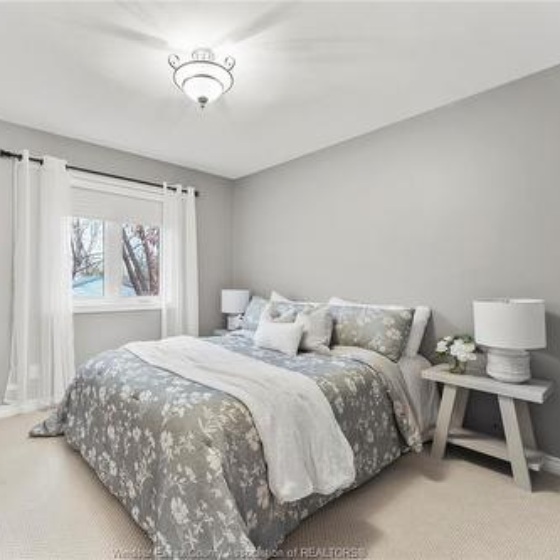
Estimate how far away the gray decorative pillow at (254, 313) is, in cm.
380.1
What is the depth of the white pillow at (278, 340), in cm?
284.4
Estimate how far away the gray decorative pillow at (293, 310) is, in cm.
334.1
